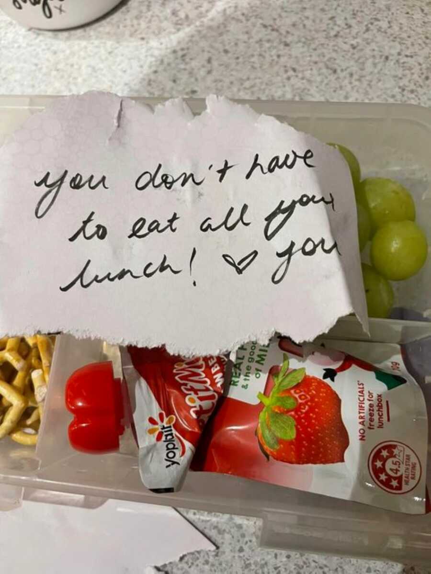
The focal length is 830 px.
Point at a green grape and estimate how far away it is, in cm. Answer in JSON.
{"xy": [385, 201], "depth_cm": 34.8}
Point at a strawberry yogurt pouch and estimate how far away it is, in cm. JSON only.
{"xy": [169, 410], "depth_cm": 30.1}
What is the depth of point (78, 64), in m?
0.44
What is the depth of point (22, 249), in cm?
27.1
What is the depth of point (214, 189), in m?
0.28
